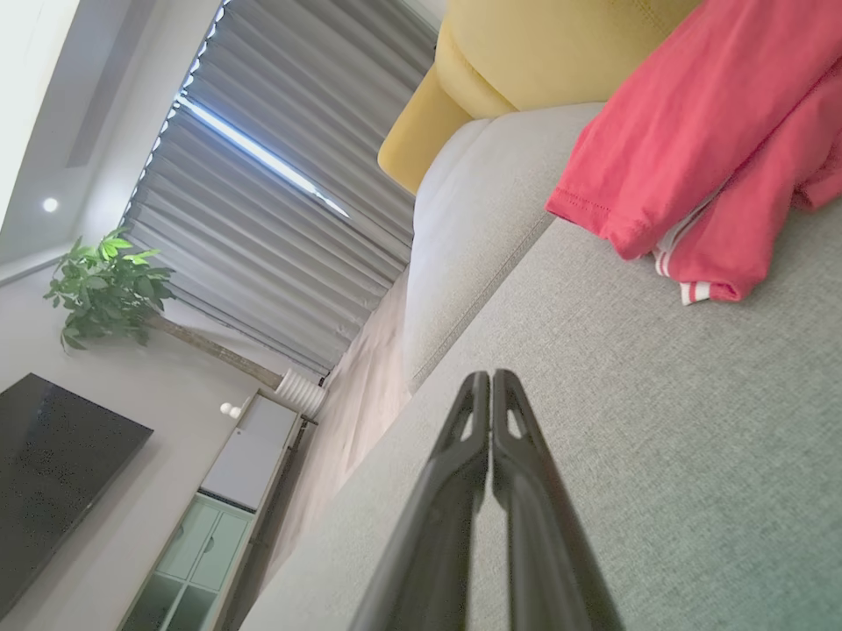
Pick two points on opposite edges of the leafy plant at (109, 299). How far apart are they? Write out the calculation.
Real size ≈ 66.9 cm
Endpoints: (105, 237), (112, 336)
Size in pixels = sqrt((112 - 105)^2 + (336 - 237)^2) = 99 px
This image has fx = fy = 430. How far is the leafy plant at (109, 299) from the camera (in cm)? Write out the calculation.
Distance from the camera = focal length * real size / size in pixels = 430 * 66.9 / 99 = 290.6 cm
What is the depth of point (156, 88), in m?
2.922
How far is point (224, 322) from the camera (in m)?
3.826
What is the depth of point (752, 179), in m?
0.176
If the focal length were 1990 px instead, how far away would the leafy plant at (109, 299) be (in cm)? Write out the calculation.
Distance from the camera = focal length * real size / size in pixels = 1990 * 66.9 / 99 = 1344.8 cm
